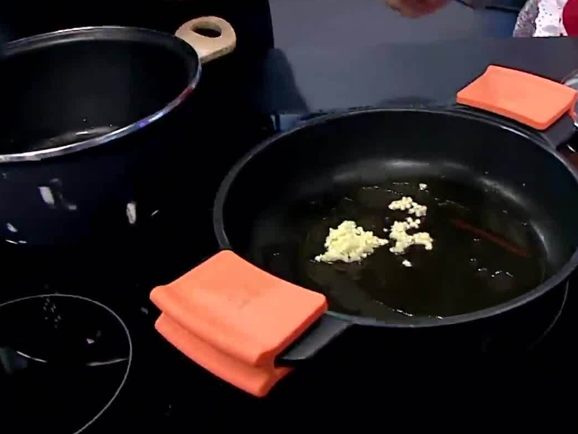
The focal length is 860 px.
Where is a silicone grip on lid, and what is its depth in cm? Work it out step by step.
Pixel: (235, 318)
Opposite edges: (151, 299), (301, 333)
Span in pixels = sqrt((301 - 151)**2 + (333 - 299)**2) = 154 px
Physical span ~ 9.4 cm
Distance = focal length * physical span / span in pixels = 860 * 9.4 / 154 = 52.5 cm
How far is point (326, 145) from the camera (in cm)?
74.5
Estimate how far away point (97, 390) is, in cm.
55.6
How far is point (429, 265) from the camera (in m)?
0.66
